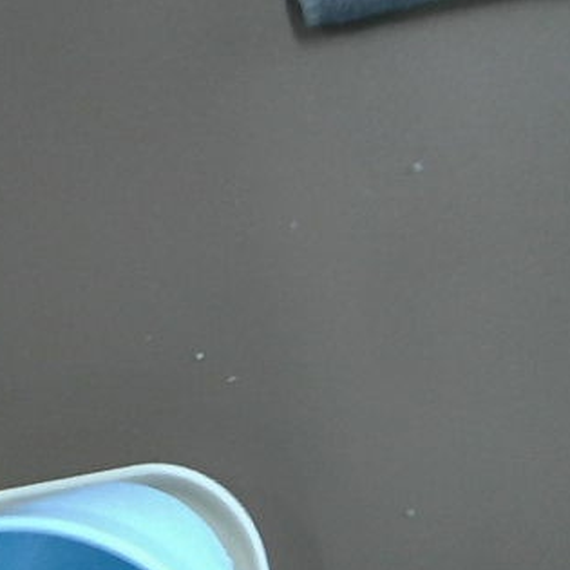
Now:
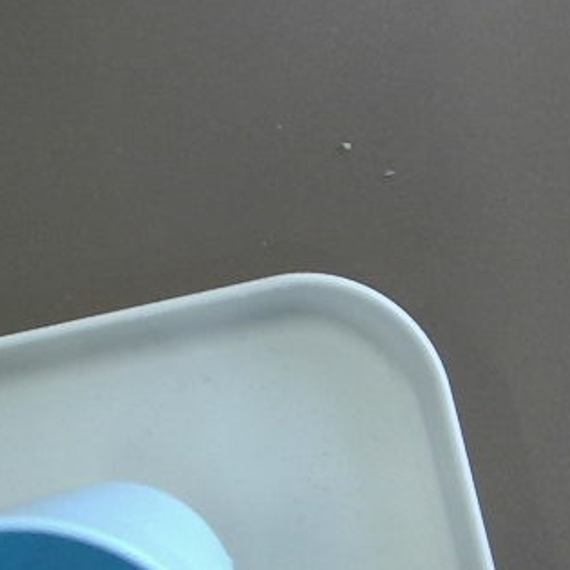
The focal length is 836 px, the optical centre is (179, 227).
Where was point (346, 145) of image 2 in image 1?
[199, 355]
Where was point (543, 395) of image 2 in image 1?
[343, 560]
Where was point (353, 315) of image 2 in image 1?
[196, 496]
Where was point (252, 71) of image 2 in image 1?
[129, 294]
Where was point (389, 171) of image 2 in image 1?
[231, 378]
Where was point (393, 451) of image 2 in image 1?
out of view
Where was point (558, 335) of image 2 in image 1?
[355, 514]
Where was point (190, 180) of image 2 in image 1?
[80, 379]
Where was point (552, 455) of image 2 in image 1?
out of view
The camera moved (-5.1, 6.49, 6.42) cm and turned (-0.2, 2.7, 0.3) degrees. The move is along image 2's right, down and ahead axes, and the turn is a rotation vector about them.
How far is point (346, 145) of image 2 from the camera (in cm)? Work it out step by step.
In image 1: (199, 355)
Lens distortion: small
Corrected for the turn = (199, 355) rotated by (0.2, -2.7, -0.3) degrees = (160, 352)
Shift in y = 352 - 145 = 207 px
Pixels from centre = 352 - 227 = 125 px
Depth = (focal length * move down - pixels from centre * move ahead) / shift = (836 * 6.49 - 125 * 6.42) / 207 = (5425.64 - 802.5) / 207 = 4623.14 / 207 = 22.3 cm
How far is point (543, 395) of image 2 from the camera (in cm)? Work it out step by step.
In image 1: (343, 560)
Lens distortion: small
Corrected for the turn = (343, 560) rotated by (0.2, -2.7, -0.3) degrees = (304, 553)
Shift in x = 304 - 543 = -239 px
Pixels from centre = 304 - 179 = 125 px
Depth = (focal length * move right - pixels from centre * move ahead) / shift = (836 * (-5.1) - 125 * 6.42) / (-239) = (-4263.6 - 802.5) / (-239) = -5066.1 / (-239) = 21.2 cm
